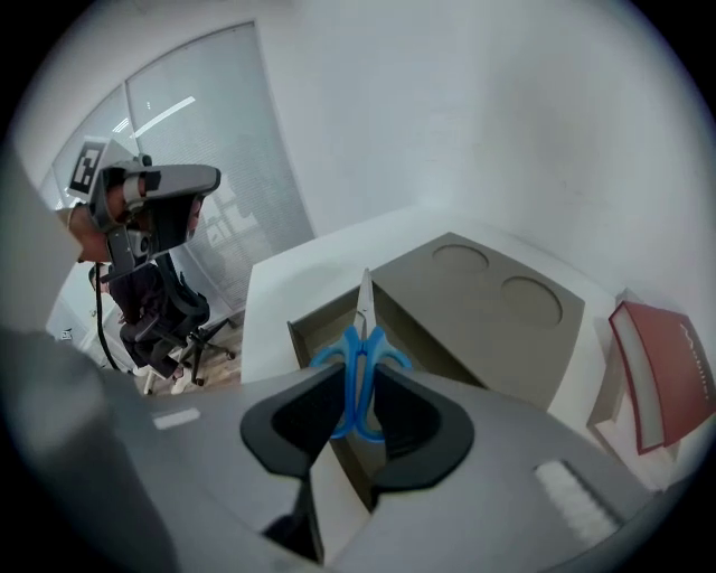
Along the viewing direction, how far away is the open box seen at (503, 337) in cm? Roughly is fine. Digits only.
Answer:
13
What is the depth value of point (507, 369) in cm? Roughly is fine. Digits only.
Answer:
11
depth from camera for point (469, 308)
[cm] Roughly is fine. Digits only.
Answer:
16
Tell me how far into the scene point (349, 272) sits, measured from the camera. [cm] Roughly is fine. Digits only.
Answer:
33
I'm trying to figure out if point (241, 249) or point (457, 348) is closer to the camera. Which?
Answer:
point (457, 348)
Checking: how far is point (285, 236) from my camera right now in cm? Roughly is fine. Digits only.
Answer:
136
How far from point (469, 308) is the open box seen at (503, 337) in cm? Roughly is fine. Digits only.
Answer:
5
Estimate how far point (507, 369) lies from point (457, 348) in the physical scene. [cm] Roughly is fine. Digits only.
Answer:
5
